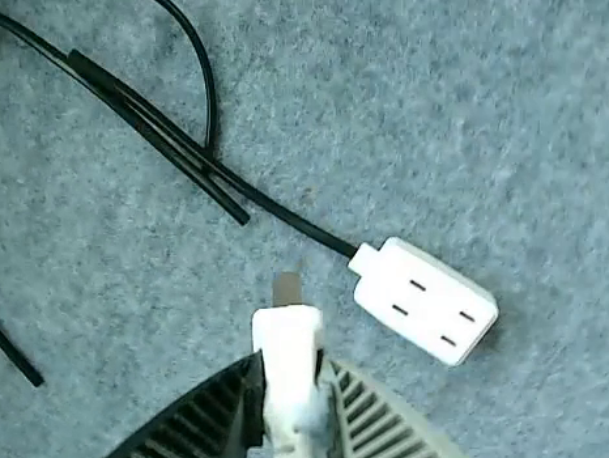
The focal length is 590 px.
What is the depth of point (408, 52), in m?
0.211
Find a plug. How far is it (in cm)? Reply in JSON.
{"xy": [411, 291], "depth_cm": 22.0}
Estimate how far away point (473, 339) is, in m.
0.220
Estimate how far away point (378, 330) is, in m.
0.247
